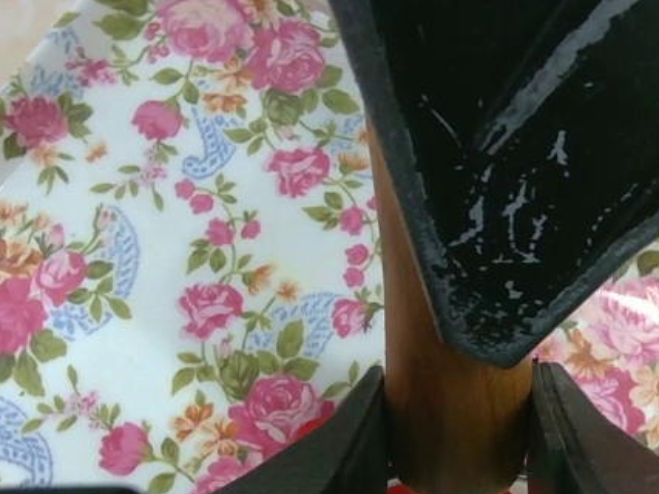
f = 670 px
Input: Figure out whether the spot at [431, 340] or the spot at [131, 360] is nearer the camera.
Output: the spot at [431, 340]
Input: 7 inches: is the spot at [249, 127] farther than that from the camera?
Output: yes
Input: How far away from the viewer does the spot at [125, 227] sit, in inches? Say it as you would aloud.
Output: nine inches
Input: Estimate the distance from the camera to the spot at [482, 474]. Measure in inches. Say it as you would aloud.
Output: five inches
